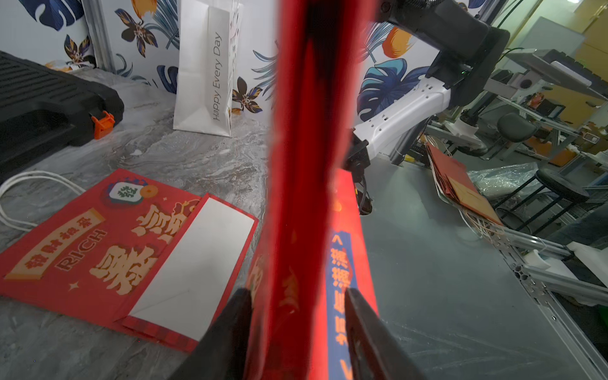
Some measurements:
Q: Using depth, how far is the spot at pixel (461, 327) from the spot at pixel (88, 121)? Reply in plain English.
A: It's about 0.768m.
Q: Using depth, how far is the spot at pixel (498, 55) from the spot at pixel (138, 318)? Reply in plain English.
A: It's about 0.661m.
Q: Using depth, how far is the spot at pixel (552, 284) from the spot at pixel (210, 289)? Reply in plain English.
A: It's about 0.788m.
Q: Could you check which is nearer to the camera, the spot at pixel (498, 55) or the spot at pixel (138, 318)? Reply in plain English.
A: The spot at pixel (138, 318), I think.
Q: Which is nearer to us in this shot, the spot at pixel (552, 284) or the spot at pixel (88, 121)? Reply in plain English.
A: The closer one is the spot at pixel (88, 121).
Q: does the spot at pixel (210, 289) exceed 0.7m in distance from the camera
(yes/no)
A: No.
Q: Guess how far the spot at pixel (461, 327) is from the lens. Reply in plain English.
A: It's about 0.393m away.
